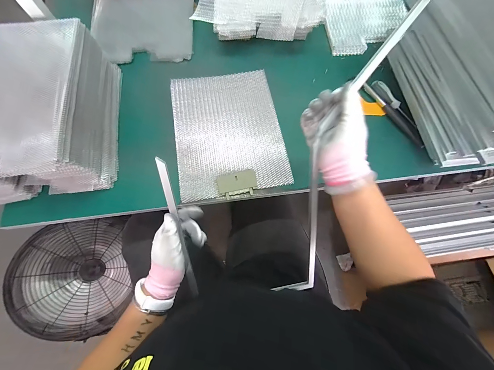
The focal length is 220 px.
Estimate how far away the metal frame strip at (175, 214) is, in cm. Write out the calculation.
Endpoints: (159, 158), (196, 296)
True size: about 24.7 cm
Apparent size = sqrt((196 - 159)^2 + (296 - 158)^2) = 143 px
Depth = focal length * true size / apparent size = 220 * 24.7 / 143 = 38.0 cm
